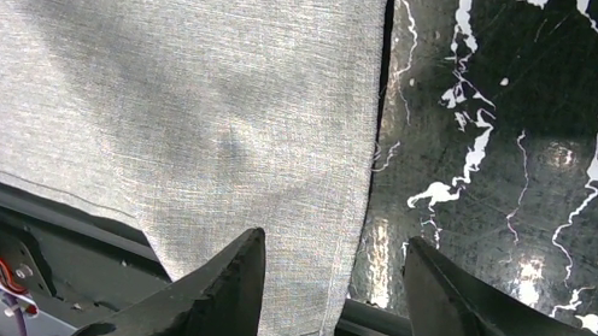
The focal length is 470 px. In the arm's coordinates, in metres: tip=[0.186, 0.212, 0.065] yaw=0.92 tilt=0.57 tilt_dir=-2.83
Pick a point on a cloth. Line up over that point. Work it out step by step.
Cloth: pixel (163, 52)
Going straight down, the gripper lands at: (394, 166)
Error right in the picture ≈ -0.112 m
Error up in the picture ≈ 0.034 m
Picture right, in the arm's axes = (cos(yaw), sin(yaw)) = (cos(0.92), sin(0.92)) = (0.606, 0.796)
Picture up, in the arm's axes = (-sin(yaw), cos(yaw)) = (-0.796, 0.606)
Move = error right · picture right + error up · picture up = -0.112 · (0.606, 0.796) + 0.034 · (-0.796, 0.606) = (-0.095, -0.069) m
New position = tip + move = (0.186, 0.212) + (-0.095, -0.069) = (0.091, 0.143) m
Distance to move = √((-0.095)² + (-0.069)²) = 0.117 m
Lined up before moving (within 0.02 m)? 0.117 ≥ 0.02, so no
